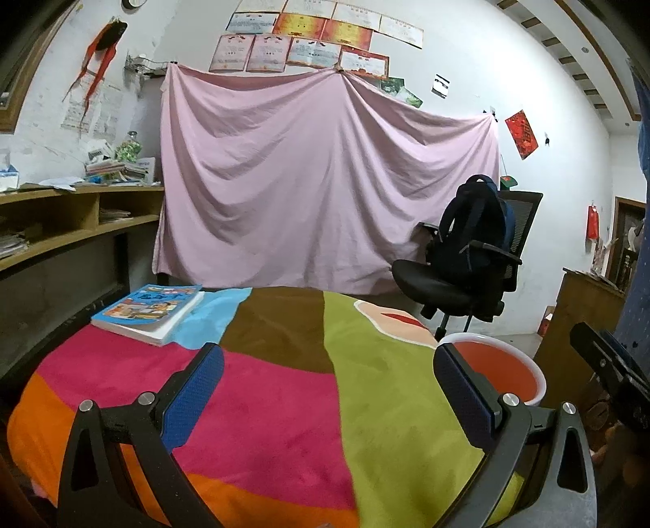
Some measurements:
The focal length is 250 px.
Quick one: depth of pixel (402, 327)? [centimeters]
42.9 centimetres.
Can you tell how far pixel (240, 104) is from the camera? [centimeters]
90.0 centimetres.
depth of pixel (220, 122)
[centimeters]
90.6 centimetres.
Who's closer to the camera, pixel (502, 154) or pixel (464, 341)?
Pixel (464, 341).
